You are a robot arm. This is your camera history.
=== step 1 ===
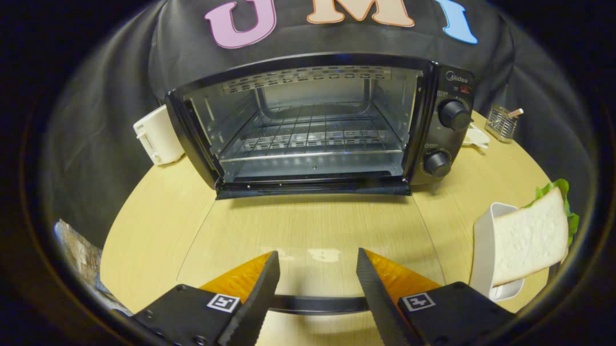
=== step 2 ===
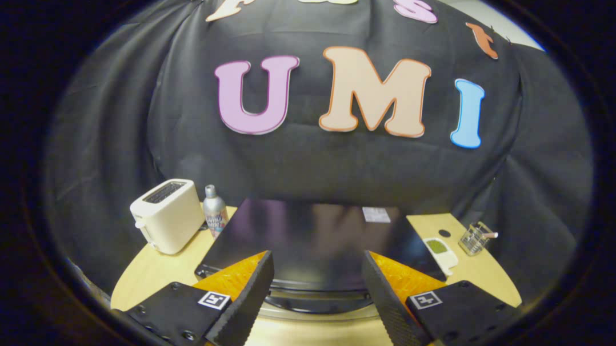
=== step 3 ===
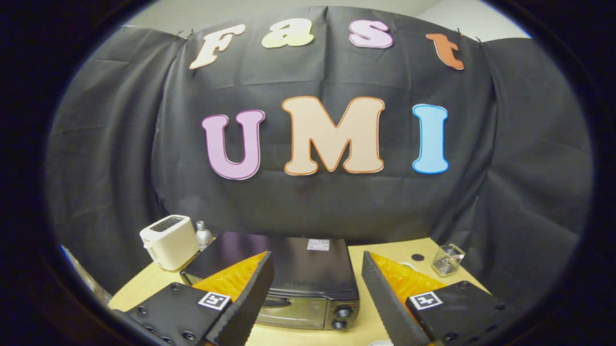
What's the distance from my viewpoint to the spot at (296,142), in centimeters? roughly 64.2 centimeters
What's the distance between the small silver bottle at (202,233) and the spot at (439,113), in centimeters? roughly 97.9 centimeters
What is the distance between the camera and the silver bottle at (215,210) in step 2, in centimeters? roughly 40.4 centimeters
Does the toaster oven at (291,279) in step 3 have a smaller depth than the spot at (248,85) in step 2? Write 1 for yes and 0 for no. 1
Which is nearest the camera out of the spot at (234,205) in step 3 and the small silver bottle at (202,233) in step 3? the small silver bottle at (202,233) in step 3
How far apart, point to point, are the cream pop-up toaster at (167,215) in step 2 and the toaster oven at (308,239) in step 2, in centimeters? roughly 36.1 centimeters
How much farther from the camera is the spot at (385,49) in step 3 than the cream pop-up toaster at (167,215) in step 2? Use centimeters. 20.5 centimeters
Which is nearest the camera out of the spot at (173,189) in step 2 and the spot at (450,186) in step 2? the spot at (173,189) in step 2
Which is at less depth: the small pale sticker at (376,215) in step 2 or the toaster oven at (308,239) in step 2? the toaster oven
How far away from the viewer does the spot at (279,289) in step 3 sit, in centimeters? roughly 23.9 centimeters
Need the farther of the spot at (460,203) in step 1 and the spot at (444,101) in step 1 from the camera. the spot at (460,203) in step 1
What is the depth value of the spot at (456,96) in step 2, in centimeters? roughly 45.8 centimeters
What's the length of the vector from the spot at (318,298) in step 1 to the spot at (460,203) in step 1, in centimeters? roughly 23.0 centimeters
